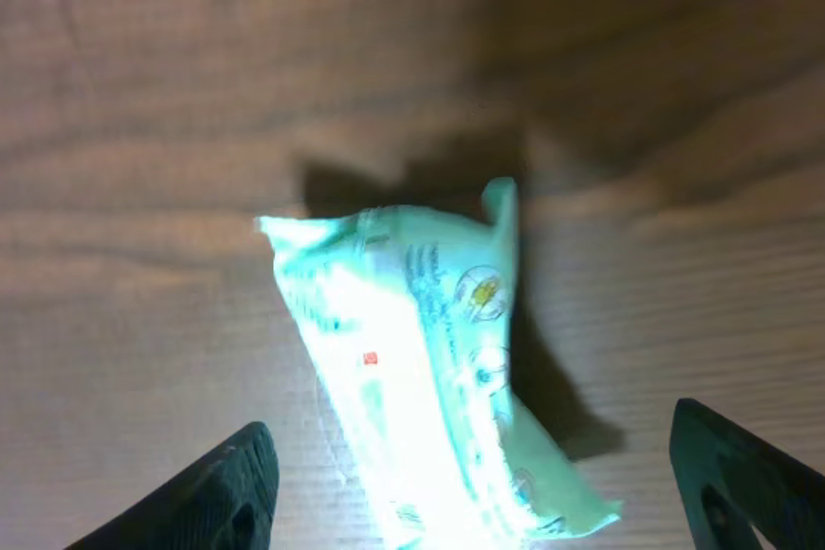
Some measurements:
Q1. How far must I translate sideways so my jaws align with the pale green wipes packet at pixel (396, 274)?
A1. left: 0.6 in

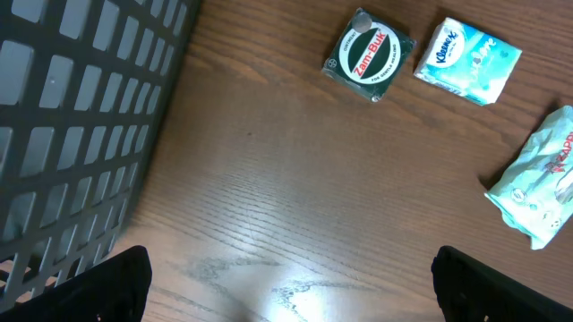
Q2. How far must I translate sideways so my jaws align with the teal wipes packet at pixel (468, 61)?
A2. right: 6.3 in

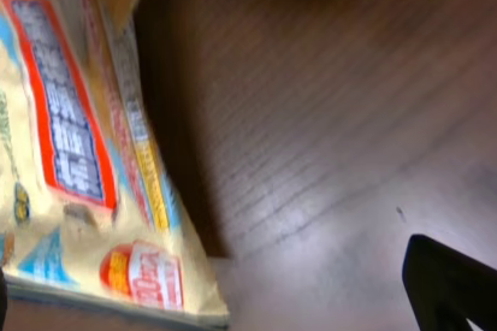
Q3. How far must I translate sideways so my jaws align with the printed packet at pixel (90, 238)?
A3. left: 1.7 in

